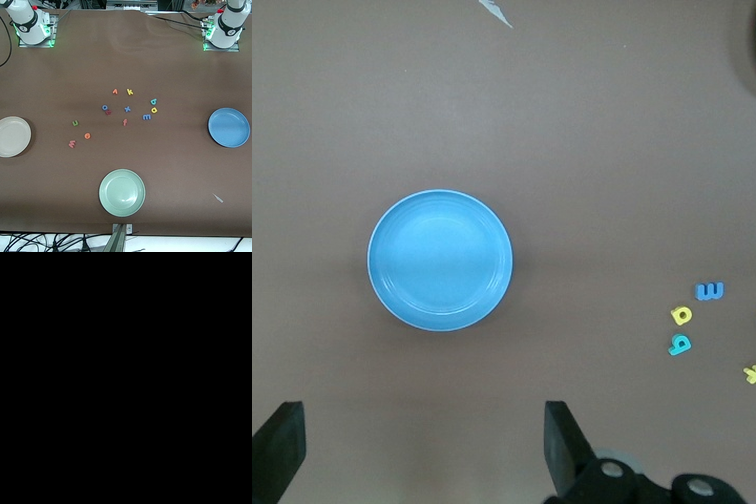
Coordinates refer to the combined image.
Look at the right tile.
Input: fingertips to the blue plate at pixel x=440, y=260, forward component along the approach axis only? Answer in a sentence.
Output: Along the gripper's pointing direction, the blue plate at pixel x=440, y=260 lies ahead of the fingertips by 16.2 inches.
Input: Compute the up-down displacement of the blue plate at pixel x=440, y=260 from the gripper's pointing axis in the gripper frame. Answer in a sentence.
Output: Aligning the fingers with the blue plate at pixel x=440, y=260, as seen in the wrist camera, takes a vertical move of 0.8 inches up.
